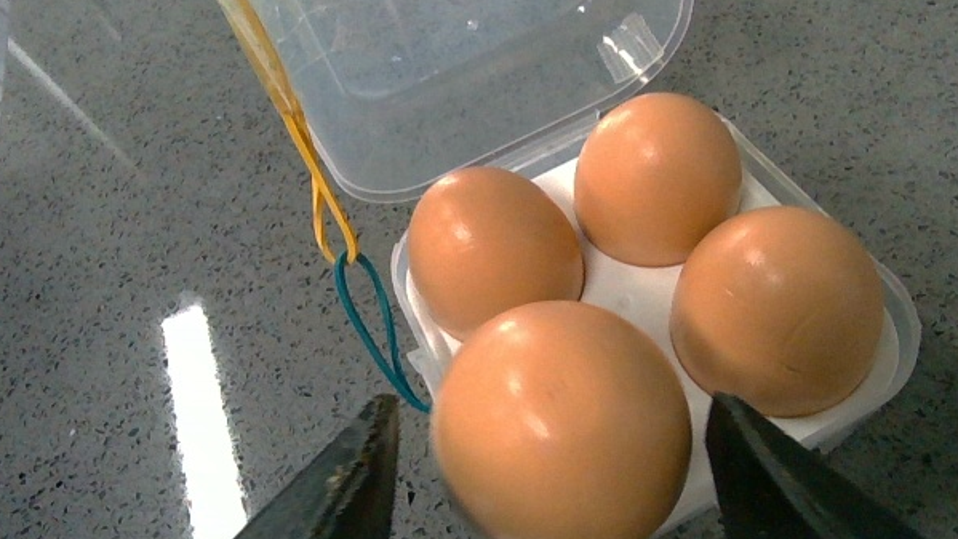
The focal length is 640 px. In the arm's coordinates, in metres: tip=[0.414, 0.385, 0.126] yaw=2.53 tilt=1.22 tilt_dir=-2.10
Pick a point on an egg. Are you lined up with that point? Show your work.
Egg: at (562, 431)
Spot straight below the gripper: (540, 413)
Offset right in the image: about 0.004 m
Offset up in the image: about -0.007 m
Image right, in the arm's axes = (cos(yaw), sin(yaw)) = (cos(2.53), sin(2.53)) = (-0.819, 0.574)
Image up, in the arm's axes = (-sin(yaw), cos(yaw)) = (-0.574, -0.819)
Move = offset right * image right + offset up * image up = 0.004 * (-0.819, 0.574) + (-0.007) * (-0.574, -0.819) = (0.001, 0.008) m
Goal = tip + move = (0.414, 0.385) + (0.001, 0.008) = (0.415, 0.393) m
Length of the move = sqrt(0.001^2 + 0.008^2) = 0.008 m
Lined up (within 0.02 m)? 0.008 < 0.02, so yes
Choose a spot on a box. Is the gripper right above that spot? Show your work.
Box: at (890, 360)
Spot straight below the gripper: (540, 413)
Offset right in the image: about 0.067 m
Offset up in the image: about 0.021 m
Image right, in the arm's axes = (cos(yaw), sin(yaw)) = (cos(2.53), sin(2.53)) = (-0.819, 0.574)
Image up, in the arm's axes = (-sin(yaw), cos(yaw)) = (-0.574, -0.819)
Move = offset right * image right + offset up * image up = 0.067 * (-0.819, 0.574) + 0.021 * (-0.574, -0.819) = (-0.067, 0.021) m
Goal = tip + move = (0.414, 0.385) + (-0.067, 0.021) = (0.347, 0.406) m
Length of the move = sqrt((-0.067)^2 + 0.021^2) = 0.070 m
Lined up (within 0.02 m)? 0.070 >= 0.02, so no
